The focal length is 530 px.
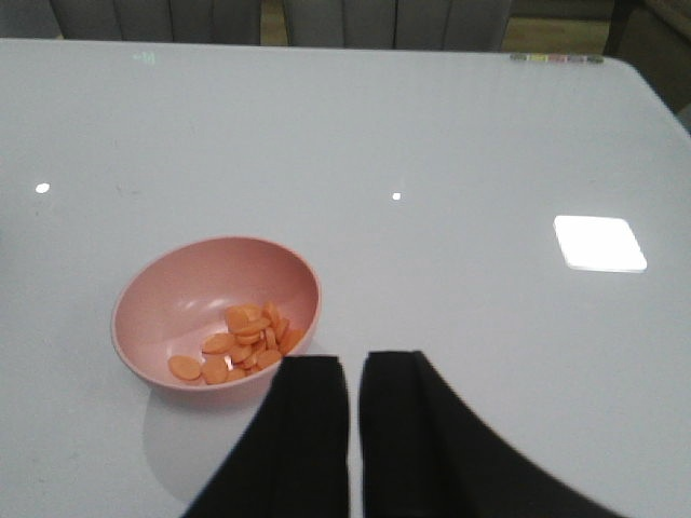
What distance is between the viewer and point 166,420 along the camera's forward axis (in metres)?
0.352

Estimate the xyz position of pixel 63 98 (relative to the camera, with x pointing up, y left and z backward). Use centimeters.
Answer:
(19.0, 35.9, -69.0)

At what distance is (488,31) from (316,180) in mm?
751

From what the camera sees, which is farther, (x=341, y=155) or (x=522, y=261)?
(x=341, y=155)

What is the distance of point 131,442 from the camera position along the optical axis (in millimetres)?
341

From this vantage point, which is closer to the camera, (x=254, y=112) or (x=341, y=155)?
(x=341, y=155)

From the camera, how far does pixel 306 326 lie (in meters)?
0.385

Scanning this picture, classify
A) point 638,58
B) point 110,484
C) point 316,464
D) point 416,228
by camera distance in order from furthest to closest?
point 638,58 > point 416,228 > point 110,484 > point 316,464

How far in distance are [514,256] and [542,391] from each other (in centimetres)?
13.9

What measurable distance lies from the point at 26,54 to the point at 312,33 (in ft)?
1.906

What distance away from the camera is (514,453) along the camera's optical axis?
0.079 meters

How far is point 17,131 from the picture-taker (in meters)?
0.629

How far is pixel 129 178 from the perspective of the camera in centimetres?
55.9

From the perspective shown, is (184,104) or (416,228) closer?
(416,228)

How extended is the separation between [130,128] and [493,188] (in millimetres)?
425

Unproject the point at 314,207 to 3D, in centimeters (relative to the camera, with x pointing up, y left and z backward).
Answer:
(3.8, 2.7, -52.5)

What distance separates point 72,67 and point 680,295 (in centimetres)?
79.2

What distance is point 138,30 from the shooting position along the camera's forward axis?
1295 mm

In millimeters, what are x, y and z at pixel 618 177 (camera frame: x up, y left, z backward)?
(73, -293, -569)

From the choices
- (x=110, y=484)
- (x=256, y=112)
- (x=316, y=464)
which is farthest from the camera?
(x=256, y=112)

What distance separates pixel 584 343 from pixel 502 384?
0.260ft

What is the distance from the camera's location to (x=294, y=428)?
90 millimetres

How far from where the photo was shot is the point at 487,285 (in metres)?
0.448
